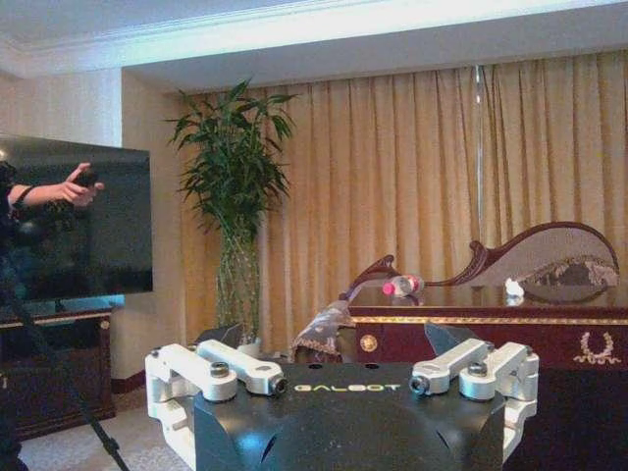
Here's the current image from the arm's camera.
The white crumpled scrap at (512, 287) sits 109.0 centimetres from the camera.
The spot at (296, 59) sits 268.2 centimetres from the camera.
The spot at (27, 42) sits 277.1 centimetres from the camera.
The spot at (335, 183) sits 317.6 centimetres from the camera.
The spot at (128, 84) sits 275.5 centimetres from the camera.
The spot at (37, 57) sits 279.8 centimetres from the camera.
